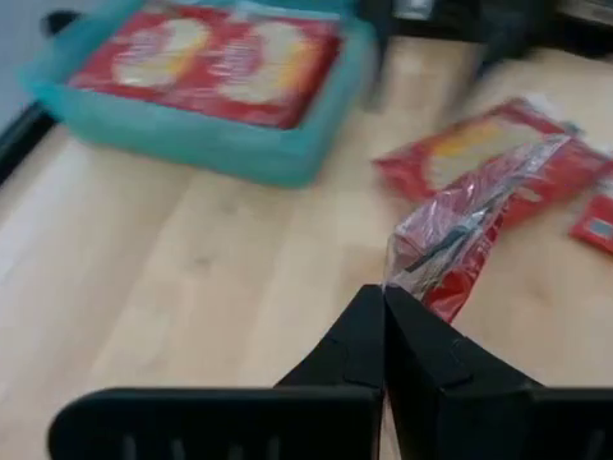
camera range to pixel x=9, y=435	25.1 cm
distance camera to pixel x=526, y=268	27.4 cm
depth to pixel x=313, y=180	34.0 cm
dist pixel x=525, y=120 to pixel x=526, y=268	14.3 cm
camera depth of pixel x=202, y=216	33.0 cm
